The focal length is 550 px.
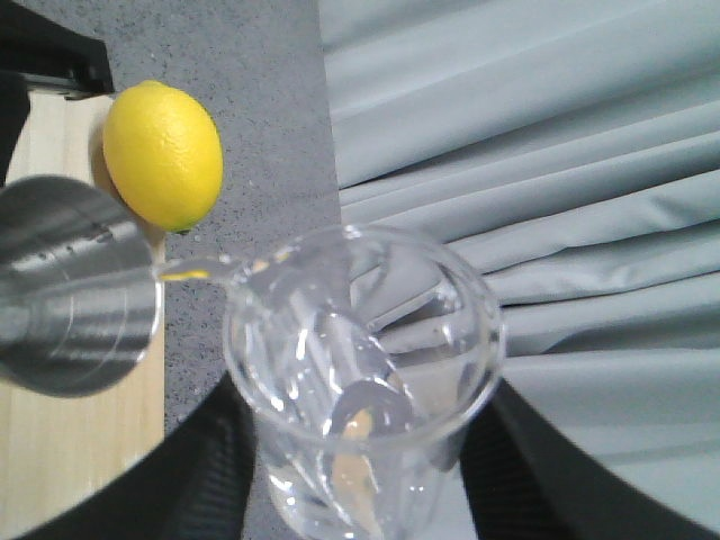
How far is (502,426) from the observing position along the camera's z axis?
0.091 m

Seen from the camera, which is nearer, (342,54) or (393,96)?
(393,96)

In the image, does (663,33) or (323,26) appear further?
(323,26)

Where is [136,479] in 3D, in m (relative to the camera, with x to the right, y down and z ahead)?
(-0.031, 0.030, 0.075)

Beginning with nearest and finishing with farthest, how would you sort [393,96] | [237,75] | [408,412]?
[408,412] → [237,75] → [393,96]

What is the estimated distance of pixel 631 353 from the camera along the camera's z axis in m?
0.542

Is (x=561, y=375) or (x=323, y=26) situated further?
(x=323, y=26)

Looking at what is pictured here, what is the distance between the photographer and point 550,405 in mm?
572

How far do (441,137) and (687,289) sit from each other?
304 mm

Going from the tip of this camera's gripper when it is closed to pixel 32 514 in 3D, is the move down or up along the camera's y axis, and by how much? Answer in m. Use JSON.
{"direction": "down", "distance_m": 0.084}

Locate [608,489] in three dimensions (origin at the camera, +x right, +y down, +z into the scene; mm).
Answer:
(32, 30, 73)

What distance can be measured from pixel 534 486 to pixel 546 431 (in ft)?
0.045

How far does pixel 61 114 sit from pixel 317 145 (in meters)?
0.383

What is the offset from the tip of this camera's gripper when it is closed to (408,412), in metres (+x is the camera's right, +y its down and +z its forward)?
(0.010, 0.004, 0.010)

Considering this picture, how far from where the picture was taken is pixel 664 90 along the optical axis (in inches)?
23.33

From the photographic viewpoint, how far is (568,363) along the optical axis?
555 millimetres

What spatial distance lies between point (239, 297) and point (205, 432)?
2.6 cm

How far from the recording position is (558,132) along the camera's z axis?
2.063ft

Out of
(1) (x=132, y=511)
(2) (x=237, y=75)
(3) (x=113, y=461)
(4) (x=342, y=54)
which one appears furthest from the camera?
(4) (x=342, y=54)

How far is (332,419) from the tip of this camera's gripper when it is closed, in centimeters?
1.5

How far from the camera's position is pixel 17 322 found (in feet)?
0.420

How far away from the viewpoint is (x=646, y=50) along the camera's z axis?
57.2cm

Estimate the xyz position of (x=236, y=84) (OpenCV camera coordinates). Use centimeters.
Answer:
(-12.0, -16.2, 51.8)

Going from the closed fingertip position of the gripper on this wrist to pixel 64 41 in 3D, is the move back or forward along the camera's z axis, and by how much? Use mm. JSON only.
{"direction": "forward", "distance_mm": 50}

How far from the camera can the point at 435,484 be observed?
0.384 feet

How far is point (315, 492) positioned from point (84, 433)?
0.221m

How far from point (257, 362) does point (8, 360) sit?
0.189ft
